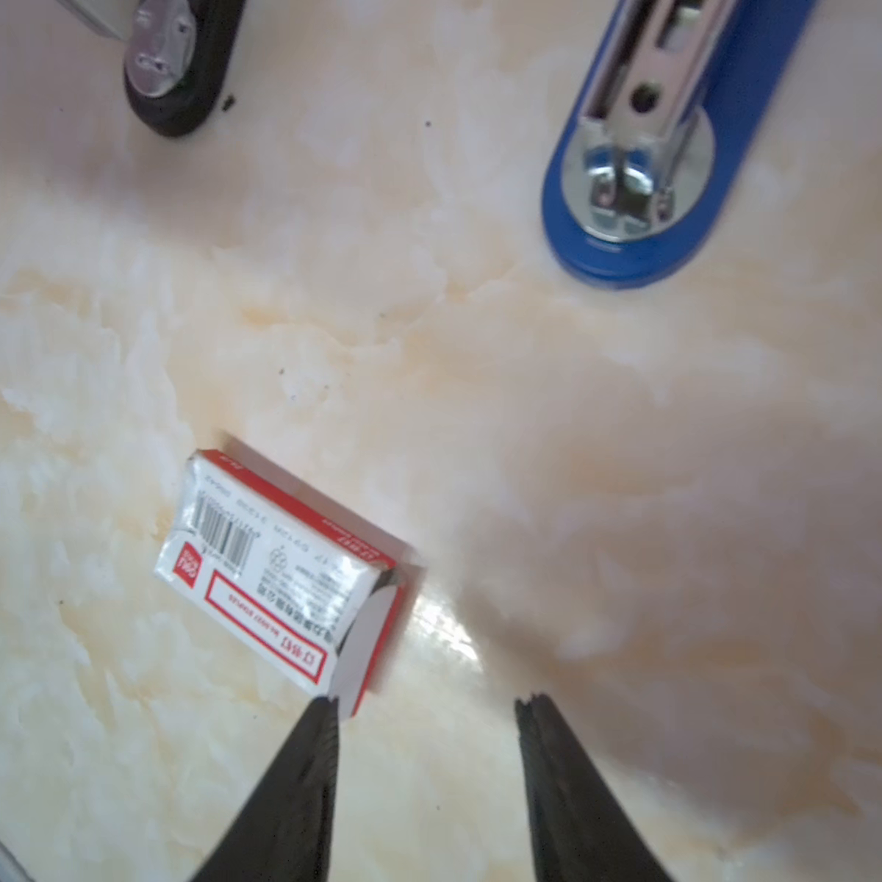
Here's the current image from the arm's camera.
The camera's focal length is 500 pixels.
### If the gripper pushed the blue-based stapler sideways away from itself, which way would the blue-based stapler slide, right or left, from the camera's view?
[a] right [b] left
[a] right

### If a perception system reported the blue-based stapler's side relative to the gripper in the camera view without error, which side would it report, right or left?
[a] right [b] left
[a] right

